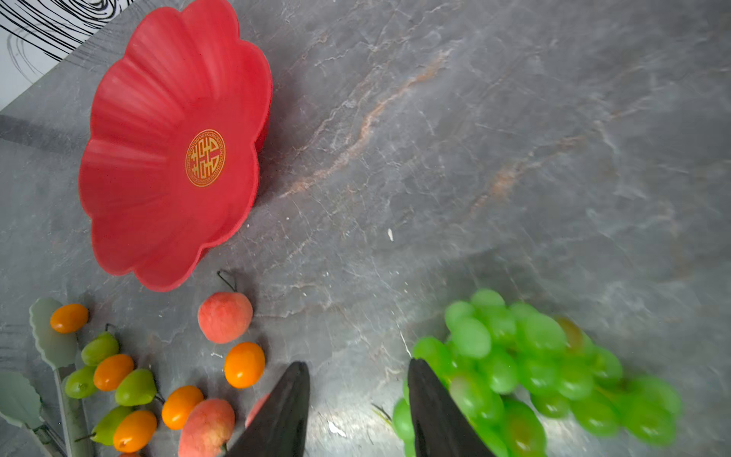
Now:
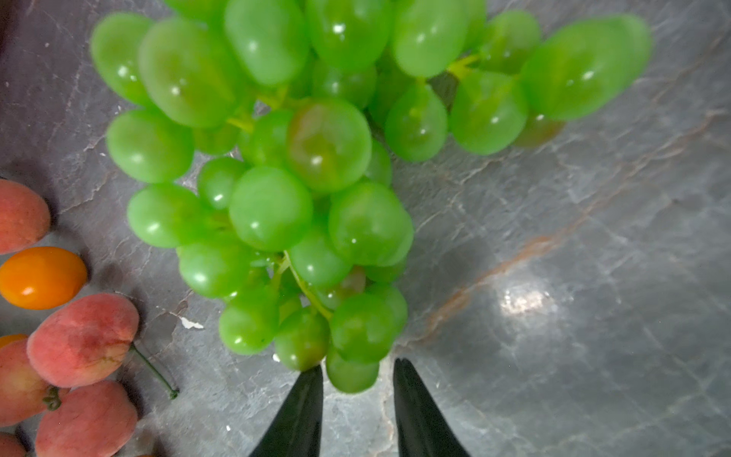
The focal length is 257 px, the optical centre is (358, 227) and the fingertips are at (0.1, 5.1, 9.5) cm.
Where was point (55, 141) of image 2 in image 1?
[271, 271]
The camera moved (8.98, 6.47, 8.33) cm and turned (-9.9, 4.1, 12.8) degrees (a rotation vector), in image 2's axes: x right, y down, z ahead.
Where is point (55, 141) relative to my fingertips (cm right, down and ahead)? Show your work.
In image 1: (271, 271)
Lens distortion: small
Without the rotation = (271, 271) rotated by (9.9, -4.1, -12.8) degrees = (259, 247)
Parallax in x = 259 − 55 = 204 px
Pixels from centre = 259 − 358 = -99 px
Depth = (focal length × move right − pixels from centre × move ahead) / parallax = (257 × 8.98 − (-99) × 8.33) / 204 = (2307.86 − (-824.67)) / 204 = 3132.53 / 204 = 15.4 cm
Right of the camera ≈ -18.3 cm
Down from the camera ≈ -4.9 cm
From the fingertips = (right, down, depth) − fingertips = (-18.3, -4.9, 15.4) − (0.1, 5.1, 9.5) = (-18.4, -10.0, 5.9) cm
If I closed now, would that point be between the fingertips? no
